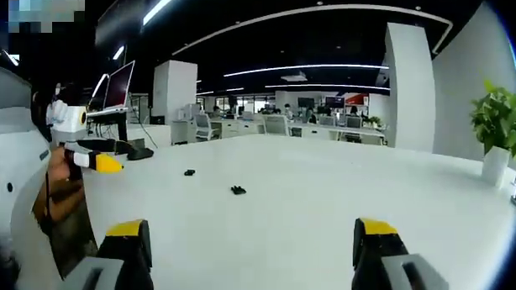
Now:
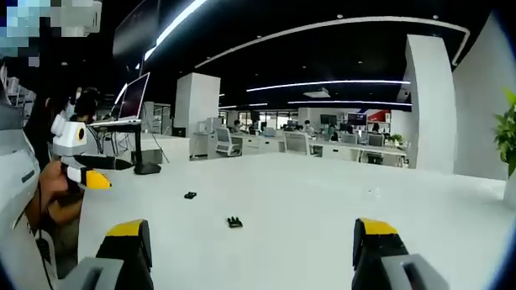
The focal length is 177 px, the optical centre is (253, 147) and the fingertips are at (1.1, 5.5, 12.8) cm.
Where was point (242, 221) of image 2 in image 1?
[245, 188]
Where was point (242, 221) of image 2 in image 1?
[245, 188]
